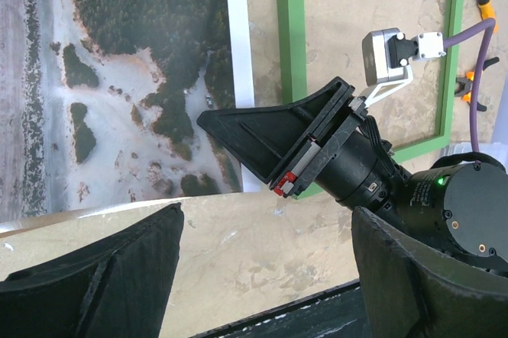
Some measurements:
How far forward, along the gripper's axis, is the green bar near (290, 0) from the tips of the jaws in mm? Return JSON. Answer: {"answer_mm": 253}
How far laterally do the gripper fingers have to travel to be aligned with the green bar near (290, 0) in mm? Return JSON. Count right as positive. Answer: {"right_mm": 14}
